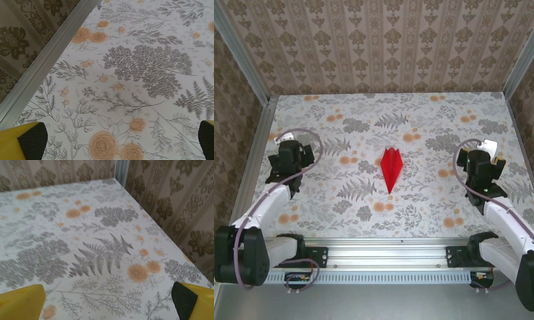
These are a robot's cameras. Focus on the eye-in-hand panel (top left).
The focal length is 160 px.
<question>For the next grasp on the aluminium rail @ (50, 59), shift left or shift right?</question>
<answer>left</answer>
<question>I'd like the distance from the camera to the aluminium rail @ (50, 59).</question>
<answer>312mm</answer>
